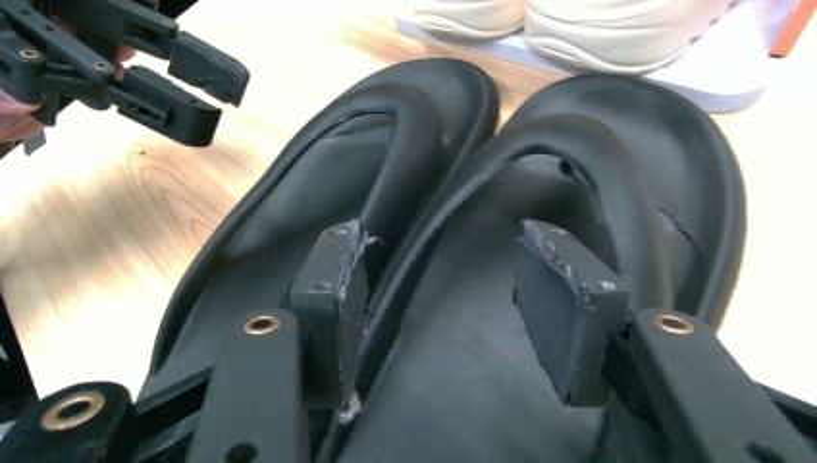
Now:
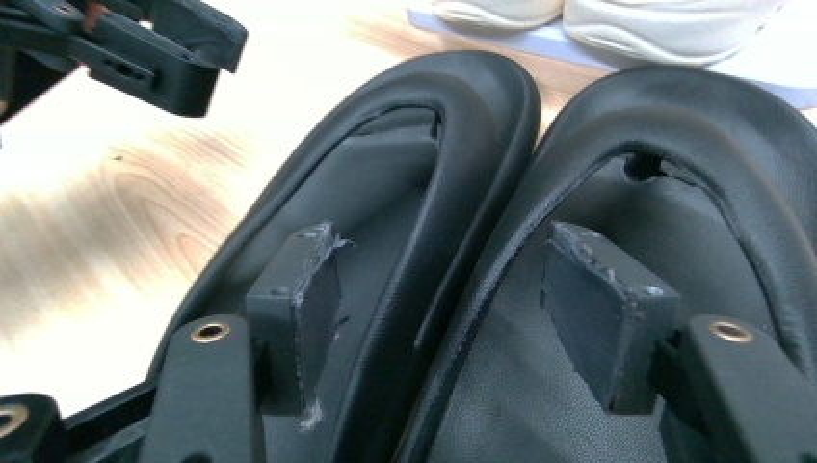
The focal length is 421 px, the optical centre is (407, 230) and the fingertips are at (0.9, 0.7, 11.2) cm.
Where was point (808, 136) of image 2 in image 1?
[710, 139]
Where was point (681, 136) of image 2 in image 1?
[576, 140]
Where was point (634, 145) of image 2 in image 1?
[537, 148]
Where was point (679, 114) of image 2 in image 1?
[586, 121]
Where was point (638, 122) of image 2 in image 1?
[546, 128]
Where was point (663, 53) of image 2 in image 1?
[602, 63]
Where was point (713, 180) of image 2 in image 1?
[593, 177]
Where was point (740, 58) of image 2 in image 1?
[679, 65]
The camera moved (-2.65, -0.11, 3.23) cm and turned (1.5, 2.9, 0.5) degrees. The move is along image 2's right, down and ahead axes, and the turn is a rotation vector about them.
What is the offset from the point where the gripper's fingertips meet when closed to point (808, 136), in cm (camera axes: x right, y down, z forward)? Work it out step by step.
Match in image 1: (710, 139)
Lens distortion: small
Corrected for the turn = (710, 139) rotated by (-1.5, -2.9, -0.5) degrees = (677, 151)
Parallax in x = 677 - 808 = -131 px
Pixels from centre = 677 - 407 = 270 px
Depth = (focal length × move right - pixels from centre × move ahead) / parallax = (421 × (-2.65) - 270 × 3.23) / (-131) = (-1115.65 - 872.1) / (-131) = -1987.75 / (-131) = 15.2 cm
Right of the camera ≈ 14.6 cm
Down from the camera ≈ -3.5 cm
From the fingertips = (right, down, depth) - fingertips = (14.6, -3.5, 15.2) - (0.9, 0.7, 11.2) = (13.7, -4.2, 4.0) cm
Between the fingers? no
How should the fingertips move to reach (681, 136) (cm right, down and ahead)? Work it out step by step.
Match in image 1: (576, 140)
Lens distortion: small
Corrected for the turn = (576, 140) rotated by (-1.5, -2.9, -0.5) degrees = (550, 152)
Parallax in x = 550 - 681 = -131 px
Pixels from centre = 550 - 407 = 143 px
Depth = (focal length × move right - pixels from centre × move ahead) / parallax = (421 × (-2.65) - 143 × 3.23) / (-131) = (-1115.65 - 461.89) / (-131) = -1577.54 / (-131) = 12.0 cm
Right of the camera ≈ 7.9 cm
Down from the camera ≈ -2.8 cm
From the fingertips = (right, down, depth) - fingertips = (7.9, -2.8, 12.0) - (0.9, 0.7, 11.2) = (7.0, -3.5, 0.8) cm
Between the fingers? no
